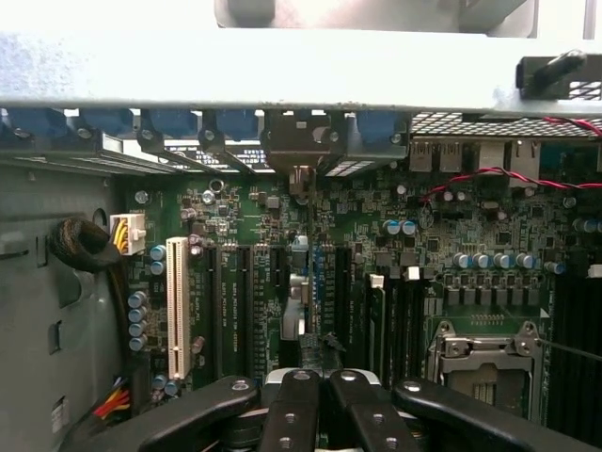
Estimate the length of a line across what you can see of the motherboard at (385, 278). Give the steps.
Physical span ≈ 27.2 cm
Edges: (129, 271), (553, 283)
Span in the image = √((553 − 129)² + (283 − 271)²) = 424 px
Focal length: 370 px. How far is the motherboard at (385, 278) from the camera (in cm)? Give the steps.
Distance = focal length × physical span / span in the image = 370 × 27.2 / 424 = 23.7 cm
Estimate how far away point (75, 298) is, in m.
0.19
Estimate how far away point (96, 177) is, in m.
0.21
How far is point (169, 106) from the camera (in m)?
0.08
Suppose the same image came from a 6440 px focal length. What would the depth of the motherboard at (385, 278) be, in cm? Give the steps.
Distance = focal length × physical span / span in the image = 6440 × 27.2 / 424 = 413.1 cm
